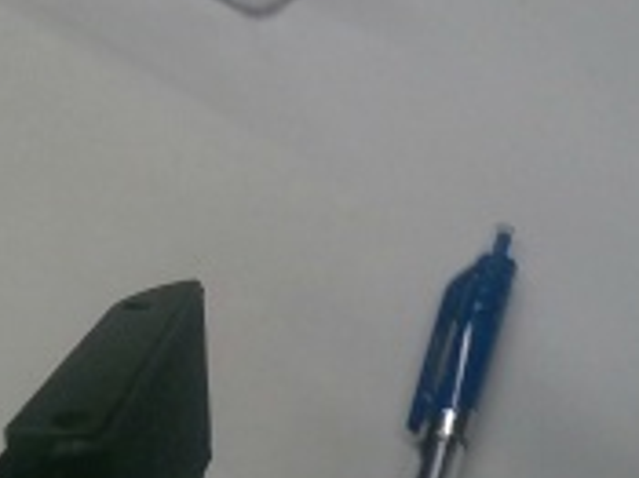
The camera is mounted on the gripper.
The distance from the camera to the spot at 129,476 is 0.07 m.
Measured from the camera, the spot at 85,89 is 0.25 m away.
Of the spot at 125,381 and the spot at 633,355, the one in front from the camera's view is the spot at 125,381.
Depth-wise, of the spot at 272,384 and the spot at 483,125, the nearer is the spot at 272,384.
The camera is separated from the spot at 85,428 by 0.07 m.
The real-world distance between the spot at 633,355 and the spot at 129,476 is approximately 0.15 m.
